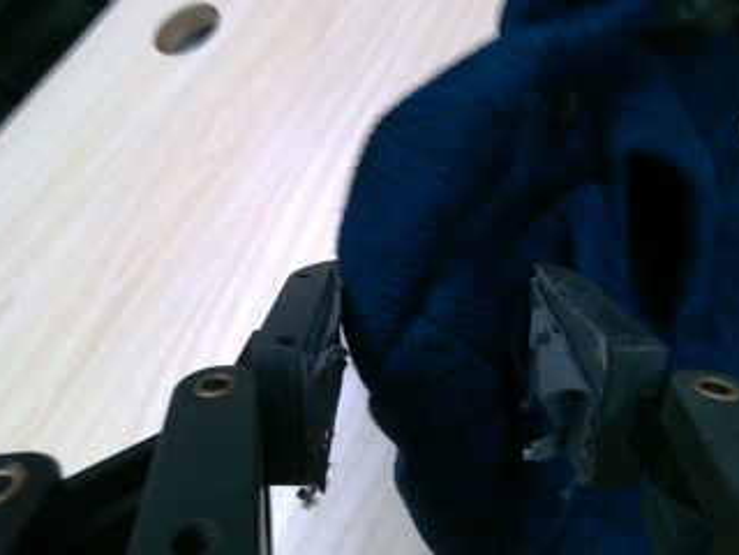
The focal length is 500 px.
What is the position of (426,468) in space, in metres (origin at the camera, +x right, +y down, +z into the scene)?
(0.012, 0.039, 0.103)

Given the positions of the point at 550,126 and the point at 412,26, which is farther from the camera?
the point at 412,26

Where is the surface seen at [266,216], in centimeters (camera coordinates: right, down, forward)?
(-5.3, -3.2, 26.4)

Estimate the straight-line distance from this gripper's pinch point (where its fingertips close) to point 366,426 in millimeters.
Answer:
108

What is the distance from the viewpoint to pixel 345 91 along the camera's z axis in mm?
287

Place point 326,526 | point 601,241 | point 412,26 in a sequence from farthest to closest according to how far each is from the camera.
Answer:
point 412,26, point 326,526, point 601,241

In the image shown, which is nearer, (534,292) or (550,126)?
(534,292)

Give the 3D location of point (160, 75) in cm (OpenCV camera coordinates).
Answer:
(-13.9, -13.5, 33.8)

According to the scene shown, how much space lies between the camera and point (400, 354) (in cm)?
9.5

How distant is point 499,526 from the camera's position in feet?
0.393

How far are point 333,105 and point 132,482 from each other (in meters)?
0.253

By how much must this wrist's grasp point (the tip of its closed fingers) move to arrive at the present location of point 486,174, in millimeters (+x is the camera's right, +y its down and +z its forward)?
(12, -31, 1)

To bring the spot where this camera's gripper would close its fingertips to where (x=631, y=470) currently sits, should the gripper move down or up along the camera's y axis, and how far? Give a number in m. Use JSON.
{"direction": "down", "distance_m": 0.022}

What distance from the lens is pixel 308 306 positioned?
8.6 centimetres

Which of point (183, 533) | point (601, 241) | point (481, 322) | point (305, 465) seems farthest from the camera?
point (601, 241)

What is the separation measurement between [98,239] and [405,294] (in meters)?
0.252

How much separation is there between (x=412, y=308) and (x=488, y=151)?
0.145 feet

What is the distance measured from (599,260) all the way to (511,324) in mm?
36

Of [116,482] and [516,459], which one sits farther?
[516,459]

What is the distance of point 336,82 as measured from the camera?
0.292 meters

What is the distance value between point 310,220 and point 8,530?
213mm

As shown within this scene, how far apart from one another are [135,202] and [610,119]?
0.847ft

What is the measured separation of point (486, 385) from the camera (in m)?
0.098

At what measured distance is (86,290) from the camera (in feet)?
0.902

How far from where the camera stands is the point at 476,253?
10.0cm

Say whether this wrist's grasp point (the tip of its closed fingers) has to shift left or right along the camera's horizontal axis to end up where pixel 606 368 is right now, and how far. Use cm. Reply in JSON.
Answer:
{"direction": "right", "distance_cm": 2.0}

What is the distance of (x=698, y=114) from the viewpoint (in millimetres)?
148
